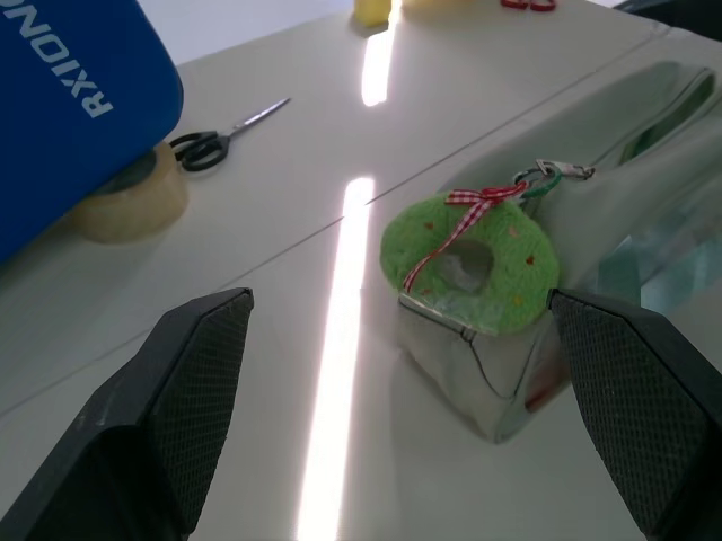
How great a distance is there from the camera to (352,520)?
244 mm

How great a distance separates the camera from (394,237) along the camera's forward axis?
0.674 feet

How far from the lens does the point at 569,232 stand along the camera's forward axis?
0.186 m

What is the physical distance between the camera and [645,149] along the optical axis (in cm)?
24.0

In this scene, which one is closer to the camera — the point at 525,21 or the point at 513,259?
the point at 513,259

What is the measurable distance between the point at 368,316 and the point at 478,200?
0.171m

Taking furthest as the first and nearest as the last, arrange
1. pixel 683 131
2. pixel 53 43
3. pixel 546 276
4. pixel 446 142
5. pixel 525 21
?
1. pixel 525 21
2. pixel 446 142
3. pixel 53 43
4. pixel 683 131
5. pixel 546 276

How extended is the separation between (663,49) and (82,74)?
0.716 m

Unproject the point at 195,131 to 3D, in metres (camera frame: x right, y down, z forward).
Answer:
(-0.187, -0.159, 0.497)

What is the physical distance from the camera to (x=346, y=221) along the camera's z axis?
1.320 feet

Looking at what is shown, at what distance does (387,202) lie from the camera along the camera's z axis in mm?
417

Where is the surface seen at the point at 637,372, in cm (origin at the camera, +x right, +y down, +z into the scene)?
(4.5, 1.6, 7.2)

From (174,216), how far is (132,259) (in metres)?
0.056

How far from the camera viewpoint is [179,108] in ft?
1.284

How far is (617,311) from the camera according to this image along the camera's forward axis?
7.9 centimetres

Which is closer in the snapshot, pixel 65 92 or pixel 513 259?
pixel 513 259

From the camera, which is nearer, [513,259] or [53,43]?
[513,259]

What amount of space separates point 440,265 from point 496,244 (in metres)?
0.027

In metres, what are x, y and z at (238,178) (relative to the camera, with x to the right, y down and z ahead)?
(-0.124, -0.094, 0.446)

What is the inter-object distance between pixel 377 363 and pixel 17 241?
0.287 meters

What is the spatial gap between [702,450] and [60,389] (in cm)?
35.7

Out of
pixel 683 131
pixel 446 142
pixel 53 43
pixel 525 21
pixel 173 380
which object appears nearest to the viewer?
pixel 173 380

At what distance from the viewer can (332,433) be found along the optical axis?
0.278 m
